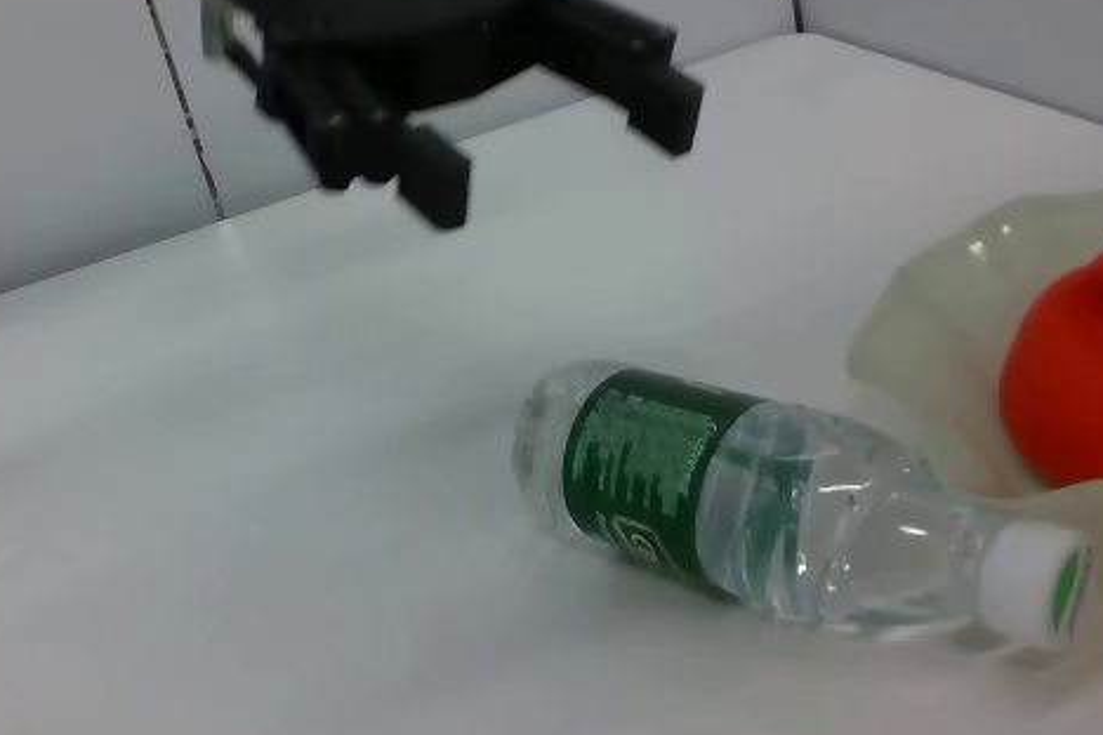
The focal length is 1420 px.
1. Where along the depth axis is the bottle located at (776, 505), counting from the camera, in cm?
Approximately 40.5 centimeters.
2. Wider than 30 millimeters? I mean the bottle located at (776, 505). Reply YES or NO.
YES.
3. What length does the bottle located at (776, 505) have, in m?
Approximately 0.180 meters.
